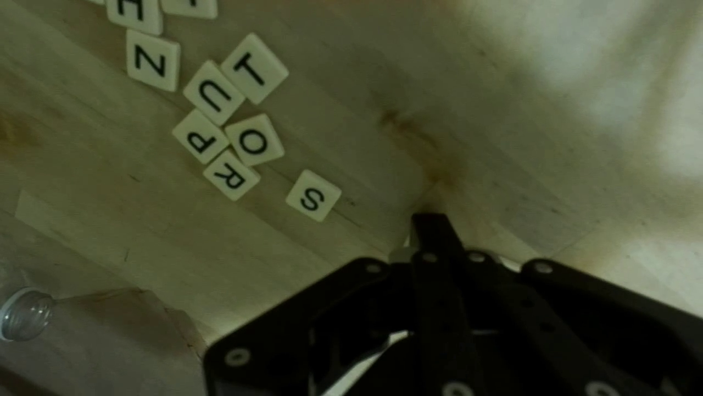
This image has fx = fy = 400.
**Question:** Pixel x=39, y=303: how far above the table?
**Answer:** It's 0.7 inches up.

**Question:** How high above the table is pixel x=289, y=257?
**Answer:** Its height is 0.0 inches.

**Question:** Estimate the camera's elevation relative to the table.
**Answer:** It's 5.7 inches up.

